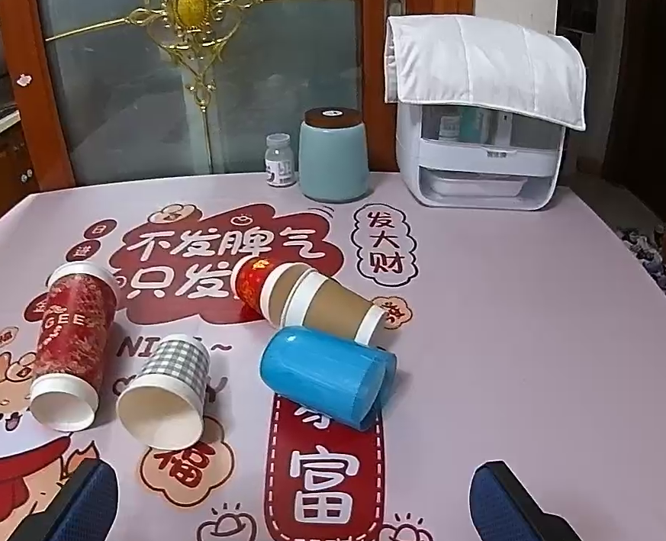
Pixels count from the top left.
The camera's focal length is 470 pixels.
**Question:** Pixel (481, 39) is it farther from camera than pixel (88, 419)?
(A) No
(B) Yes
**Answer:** (B)

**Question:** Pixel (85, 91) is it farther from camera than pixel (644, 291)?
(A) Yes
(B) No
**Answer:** (A)

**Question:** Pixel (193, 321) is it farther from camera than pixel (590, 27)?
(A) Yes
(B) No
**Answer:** (B)

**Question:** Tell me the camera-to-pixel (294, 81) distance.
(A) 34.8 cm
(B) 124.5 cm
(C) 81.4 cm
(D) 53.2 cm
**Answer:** (C)

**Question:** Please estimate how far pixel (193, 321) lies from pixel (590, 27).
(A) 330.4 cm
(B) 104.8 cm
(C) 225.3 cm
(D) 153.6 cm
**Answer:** (A)

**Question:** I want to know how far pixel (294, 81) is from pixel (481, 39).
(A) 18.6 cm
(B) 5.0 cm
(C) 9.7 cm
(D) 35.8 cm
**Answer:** (D)

